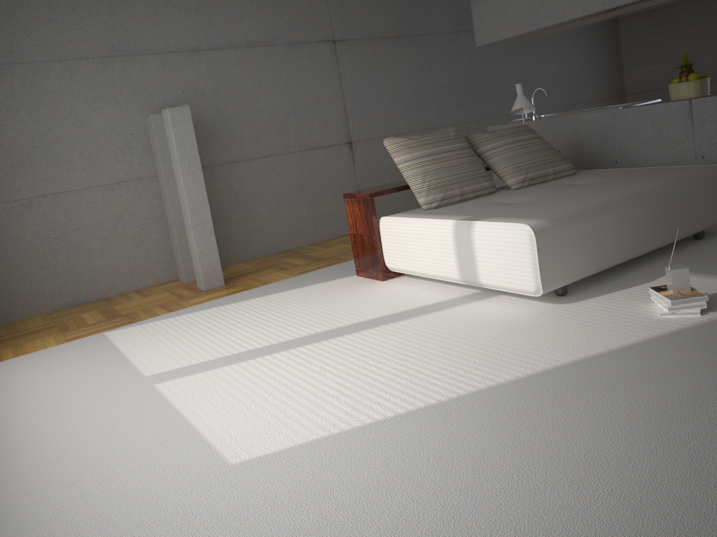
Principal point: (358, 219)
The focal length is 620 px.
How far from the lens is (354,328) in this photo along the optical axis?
3.88 meters

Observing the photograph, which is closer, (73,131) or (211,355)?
(211,355)

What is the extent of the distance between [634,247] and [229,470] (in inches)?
116

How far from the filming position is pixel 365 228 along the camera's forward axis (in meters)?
5.00

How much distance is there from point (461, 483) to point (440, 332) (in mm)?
1509

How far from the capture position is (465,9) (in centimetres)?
843

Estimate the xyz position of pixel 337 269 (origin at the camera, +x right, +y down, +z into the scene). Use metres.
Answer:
(-0.19, 0.46, 5.65)

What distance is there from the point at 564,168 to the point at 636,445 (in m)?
3.59

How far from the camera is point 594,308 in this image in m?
3.52

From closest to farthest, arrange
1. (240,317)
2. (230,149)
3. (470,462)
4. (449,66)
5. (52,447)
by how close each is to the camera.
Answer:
(470,462) → (52,447) → (240,317) → (230,149) → (449,66)

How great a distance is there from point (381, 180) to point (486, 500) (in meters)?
6.01

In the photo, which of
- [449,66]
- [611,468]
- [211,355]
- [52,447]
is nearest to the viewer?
[611,468]

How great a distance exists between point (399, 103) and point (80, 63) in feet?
12.3

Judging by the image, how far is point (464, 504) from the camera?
1.94 m

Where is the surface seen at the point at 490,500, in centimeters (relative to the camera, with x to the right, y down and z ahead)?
(41, 88, 194)

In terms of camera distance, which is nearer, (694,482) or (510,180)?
(694,482)

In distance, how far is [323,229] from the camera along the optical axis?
7374 millimetres

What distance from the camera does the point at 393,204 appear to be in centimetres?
790

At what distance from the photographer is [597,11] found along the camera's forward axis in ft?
19.5

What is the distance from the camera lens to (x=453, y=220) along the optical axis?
13.6ft

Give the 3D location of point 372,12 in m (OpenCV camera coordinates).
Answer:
(0.18, -2.55, 7.65)

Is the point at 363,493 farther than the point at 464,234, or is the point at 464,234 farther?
the point at 464,234

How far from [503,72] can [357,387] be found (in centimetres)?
687
